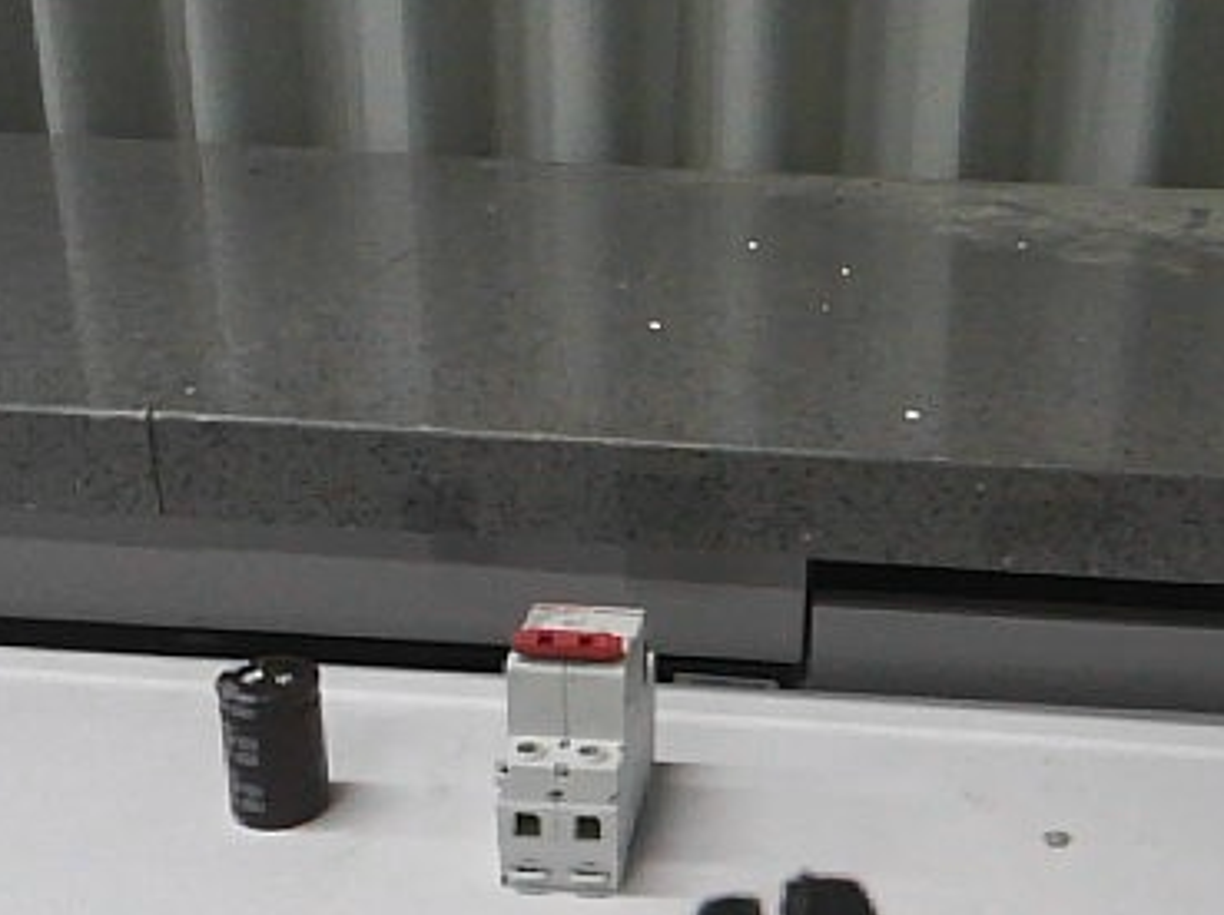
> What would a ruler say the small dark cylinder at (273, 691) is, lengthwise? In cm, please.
5.2 cm.
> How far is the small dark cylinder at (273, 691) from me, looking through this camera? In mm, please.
489 mm.
